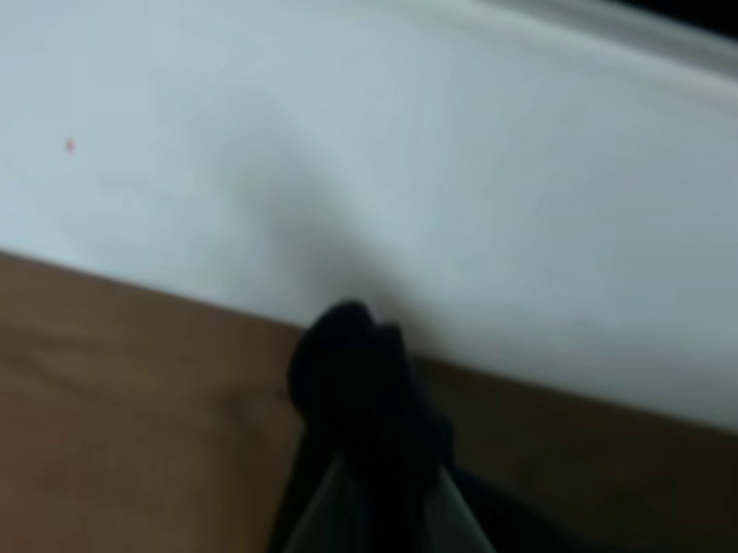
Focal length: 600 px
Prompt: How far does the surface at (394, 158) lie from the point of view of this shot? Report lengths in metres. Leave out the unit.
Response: 0.440

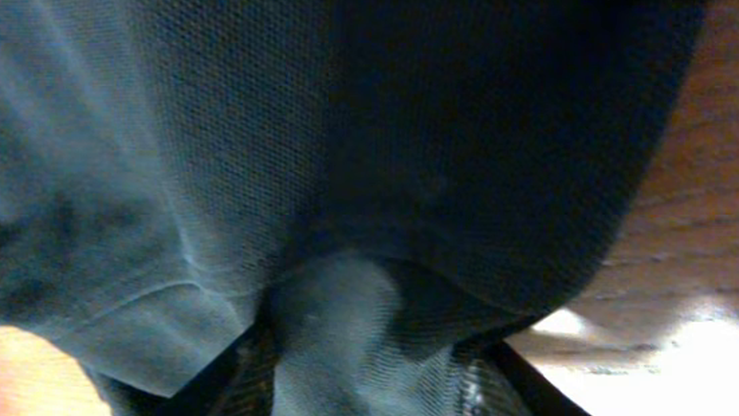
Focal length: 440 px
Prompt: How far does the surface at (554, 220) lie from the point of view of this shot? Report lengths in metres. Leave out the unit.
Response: 0.072

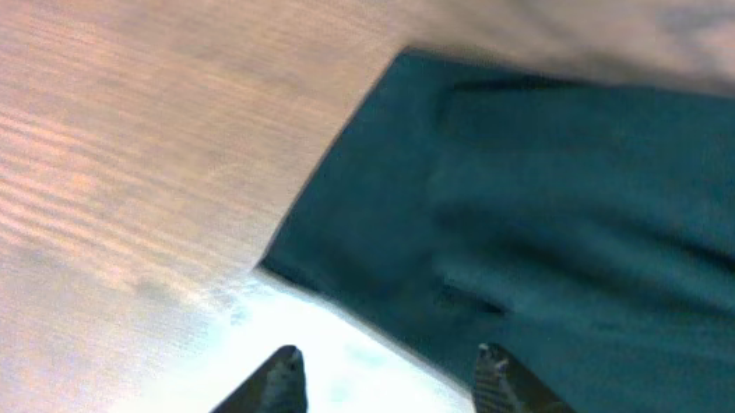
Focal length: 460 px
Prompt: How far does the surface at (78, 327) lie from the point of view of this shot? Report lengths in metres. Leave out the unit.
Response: 0.291

